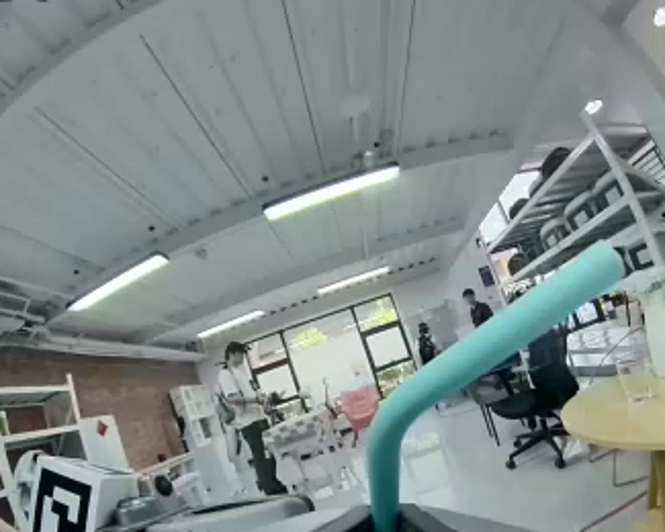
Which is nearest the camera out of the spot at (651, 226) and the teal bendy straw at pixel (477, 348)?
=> teal bendy straw at pixel (477, 348)
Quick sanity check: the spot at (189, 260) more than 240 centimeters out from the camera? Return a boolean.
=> true
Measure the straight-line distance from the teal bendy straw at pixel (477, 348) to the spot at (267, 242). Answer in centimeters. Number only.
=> 396.2
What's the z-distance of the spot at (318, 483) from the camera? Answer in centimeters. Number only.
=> 293.6
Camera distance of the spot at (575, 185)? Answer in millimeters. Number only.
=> 2040
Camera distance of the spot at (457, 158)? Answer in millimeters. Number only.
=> 3009
